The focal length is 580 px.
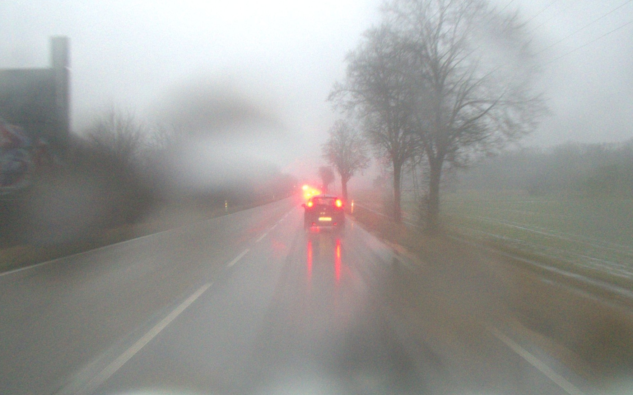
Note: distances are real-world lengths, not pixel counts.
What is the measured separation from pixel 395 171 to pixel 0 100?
25548 millimetres

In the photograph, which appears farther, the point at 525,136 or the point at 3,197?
the point at 525,136

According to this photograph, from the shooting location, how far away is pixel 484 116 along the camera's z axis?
84.0ft

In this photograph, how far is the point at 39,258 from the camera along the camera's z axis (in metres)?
12.8

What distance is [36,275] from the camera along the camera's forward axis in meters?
10.4

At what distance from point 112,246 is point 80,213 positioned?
11.5 meters

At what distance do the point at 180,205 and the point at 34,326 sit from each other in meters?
37.4

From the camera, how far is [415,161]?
3182cm

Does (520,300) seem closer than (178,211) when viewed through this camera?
Yes

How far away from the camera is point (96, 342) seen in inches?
236

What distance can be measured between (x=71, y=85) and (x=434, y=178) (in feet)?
54.3

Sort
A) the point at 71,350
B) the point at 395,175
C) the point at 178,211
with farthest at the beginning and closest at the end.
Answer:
the point at 178,211, the point at 395,175, the point at 71,350

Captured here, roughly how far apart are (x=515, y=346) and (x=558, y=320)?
1529 mm

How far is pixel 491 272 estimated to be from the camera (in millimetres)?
11052

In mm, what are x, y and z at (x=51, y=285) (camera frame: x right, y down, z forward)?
(-4344, 1372, 9575)

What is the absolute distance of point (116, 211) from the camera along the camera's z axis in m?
31.6

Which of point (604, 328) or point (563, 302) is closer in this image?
point (604, 328)

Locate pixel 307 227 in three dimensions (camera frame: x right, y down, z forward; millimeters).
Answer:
(-327, 1099, 22447)

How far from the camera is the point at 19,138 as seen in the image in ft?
58.4

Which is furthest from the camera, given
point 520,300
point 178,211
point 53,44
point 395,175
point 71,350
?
point 178,211

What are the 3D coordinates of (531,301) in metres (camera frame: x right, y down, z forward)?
(3.14, 1.45, 8.45)

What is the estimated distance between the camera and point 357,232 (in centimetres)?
2235

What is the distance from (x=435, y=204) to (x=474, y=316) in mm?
20444
